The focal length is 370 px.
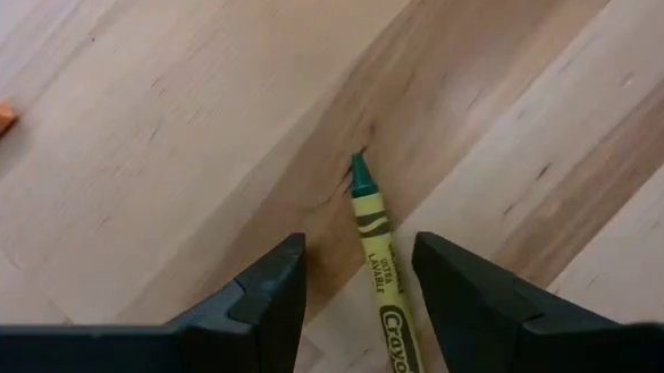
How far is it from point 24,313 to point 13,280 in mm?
10

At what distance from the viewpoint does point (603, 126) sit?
0.337 ft

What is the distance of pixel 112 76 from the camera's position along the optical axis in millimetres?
107

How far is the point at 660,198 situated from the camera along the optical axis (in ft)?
0.335

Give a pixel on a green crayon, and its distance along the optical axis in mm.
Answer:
(379, 269), 99 mm

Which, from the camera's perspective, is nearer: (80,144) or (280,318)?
(280,318)

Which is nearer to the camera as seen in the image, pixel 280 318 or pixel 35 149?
pixel 280 318

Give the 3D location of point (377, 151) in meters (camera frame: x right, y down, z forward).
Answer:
(0.013, -0.010, 0.105)

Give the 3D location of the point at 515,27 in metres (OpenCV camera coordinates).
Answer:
(0.053, -0.045, 0.104)

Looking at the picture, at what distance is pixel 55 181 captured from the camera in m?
0.107

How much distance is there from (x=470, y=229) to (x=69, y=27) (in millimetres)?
131

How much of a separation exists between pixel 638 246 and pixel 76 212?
6.37 inches

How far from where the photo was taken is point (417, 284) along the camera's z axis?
4.07 inches

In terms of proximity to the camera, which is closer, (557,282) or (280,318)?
(280,318)

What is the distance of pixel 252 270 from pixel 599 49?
0.368ft

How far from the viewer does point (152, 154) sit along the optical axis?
0.107 meters

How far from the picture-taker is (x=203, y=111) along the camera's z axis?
106mm

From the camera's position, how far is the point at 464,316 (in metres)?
0.077
